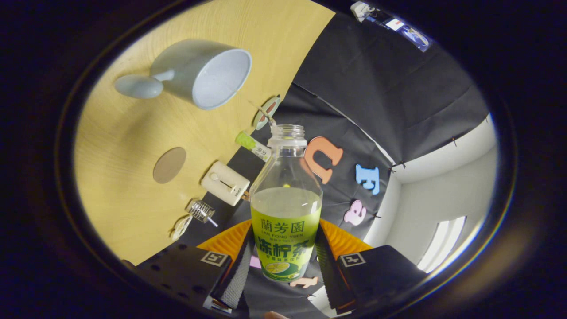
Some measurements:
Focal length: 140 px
pixel (292, 243) distance from lens: 9.6 centimeters.
closer to viewer the green-capped tube at pixel (252, 145) vs pixel (397, 114): The green-capped tube at pixel (252, 145).
nearer to lens (pixel (388, 157) / pixel (275, 193)): Pixel (275, 193).
lens-to-pixel (239, 184) distance: 49.9 centimeters.
camera range to pixel (281, 263): 10.0 centimeters.
depth at pixel (325, 112): 105.3 centimeters.
pixel (388, 157) → the green-capped tube at pixel (252, 145) length: 144.9 centimeters.
estimated 3D distance, pixel (397, 114) to pixel (292, 243): 128.3 centimeters.
